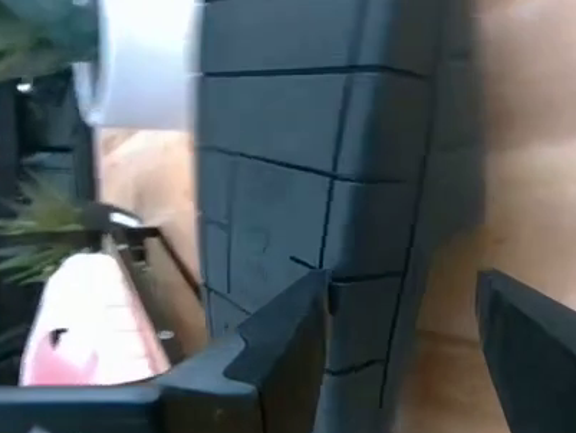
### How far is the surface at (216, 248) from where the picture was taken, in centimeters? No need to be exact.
I'd estimate 17 cm.

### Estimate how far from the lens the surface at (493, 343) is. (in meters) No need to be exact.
The depth is 0.09 m.

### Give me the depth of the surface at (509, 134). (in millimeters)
Estimated at 135 mm.

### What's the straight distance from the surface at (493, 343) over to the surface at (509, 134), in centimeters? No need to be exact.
Around 7 cm.

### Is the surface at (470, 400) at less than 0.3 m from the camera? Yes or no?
Yes

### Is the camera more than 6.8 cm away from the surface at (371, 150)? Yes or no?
Yes

